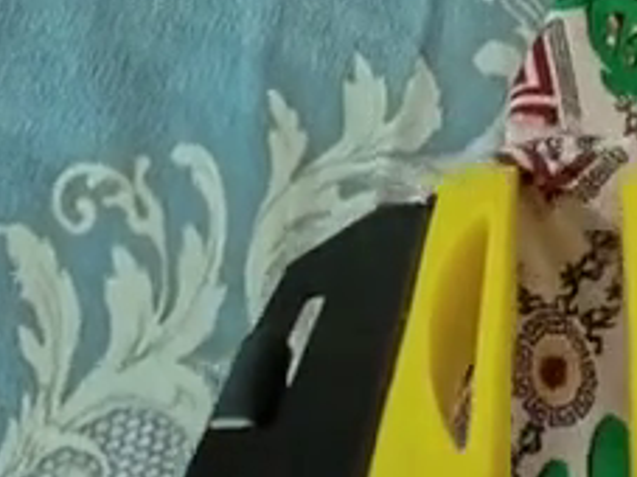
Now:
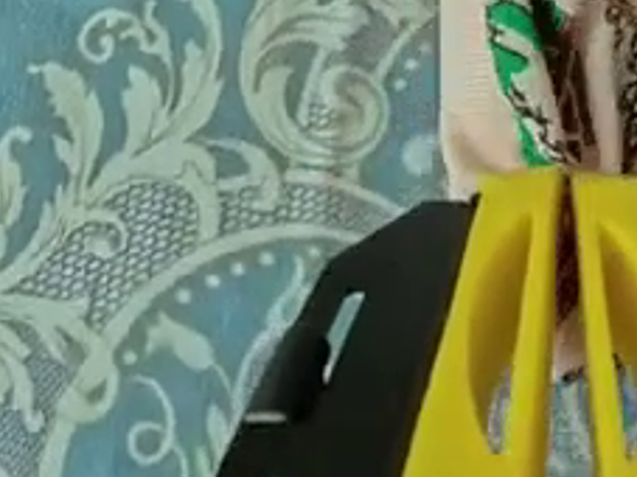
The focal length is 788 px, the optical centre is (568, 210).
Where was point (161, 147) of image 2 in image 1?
[150, 364]
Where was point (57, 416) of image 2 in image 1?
out of view
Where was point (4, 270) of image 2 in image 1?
out of view
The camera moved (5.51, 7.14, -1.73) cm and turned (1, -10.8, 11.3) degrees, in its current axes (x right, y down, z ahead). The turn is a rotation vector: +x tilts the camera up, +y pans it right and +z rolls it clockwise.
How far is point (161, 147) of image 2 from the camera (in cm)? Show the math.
Same point in image 1: (150, 364)
Lens distortion: too large to triangulate
Depth by eye: about 19.8 cm
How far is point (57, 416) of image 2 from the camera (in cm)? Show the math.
Same point in image 1: out of view, so can't triangulate
Depth by eye: about 16.6 cm
